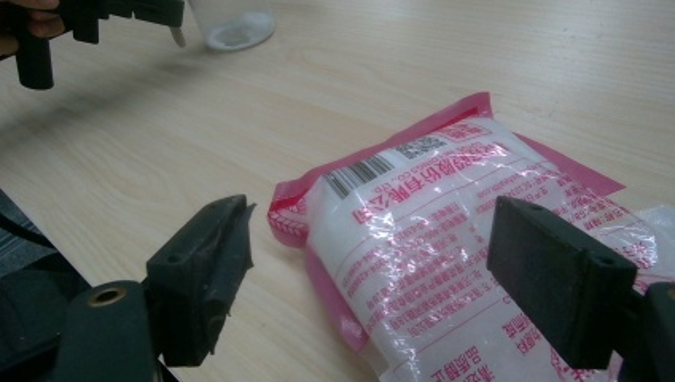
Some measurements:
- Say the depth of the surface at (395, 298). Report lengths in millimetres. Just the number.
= 121
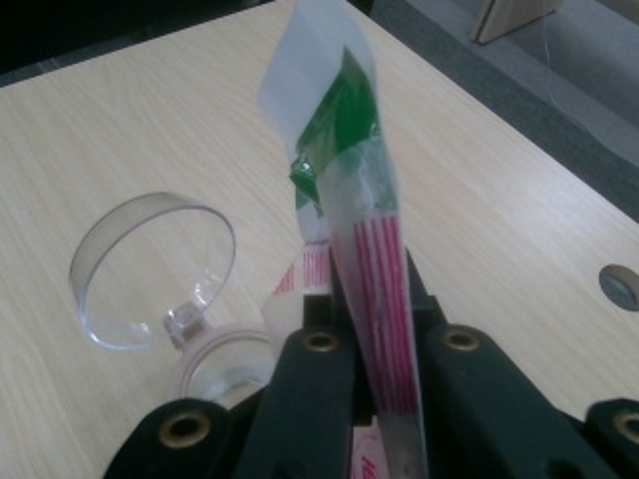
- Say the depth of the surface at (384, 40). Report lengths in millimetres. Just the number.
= 542
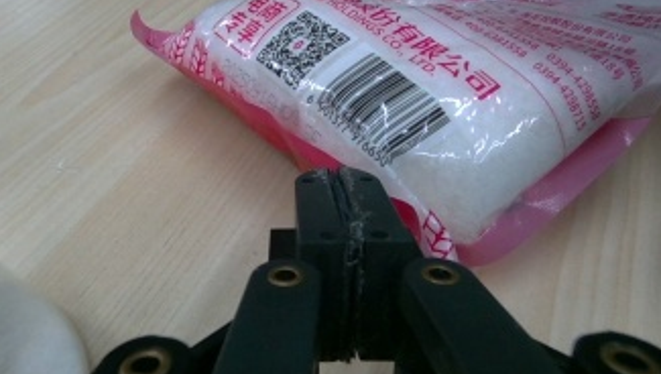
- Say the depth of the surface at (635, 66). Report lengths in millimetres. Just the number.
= 122
